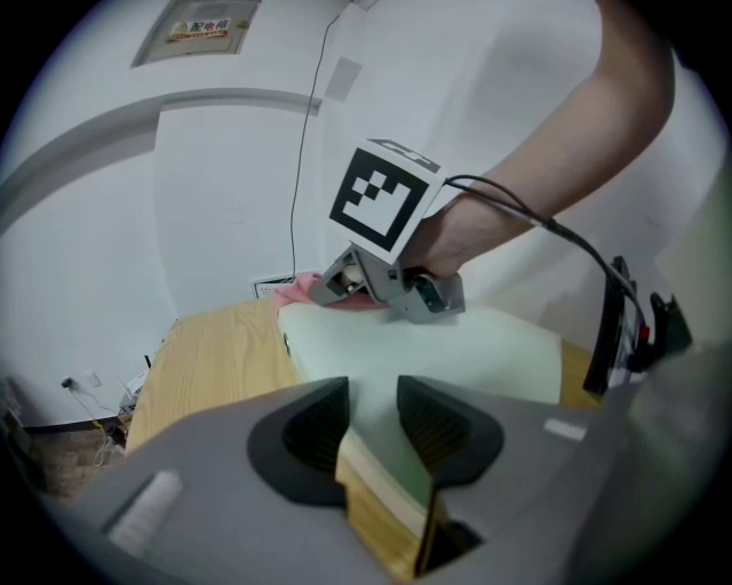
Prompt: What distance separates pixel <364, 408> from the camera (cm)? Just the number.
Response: 10.0

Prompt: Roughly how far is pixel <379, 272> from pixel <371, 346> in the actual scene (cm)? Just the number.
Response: 6.1

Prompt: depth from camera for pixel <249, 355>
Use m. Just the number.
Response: 0.204

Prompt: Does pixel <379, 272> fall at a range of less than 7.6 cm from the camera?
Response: No.

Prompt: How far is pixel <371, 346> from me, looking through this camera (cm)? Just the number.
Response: 13.9

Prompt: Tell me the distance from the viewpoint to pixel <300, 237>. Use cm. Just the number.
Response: 70.4

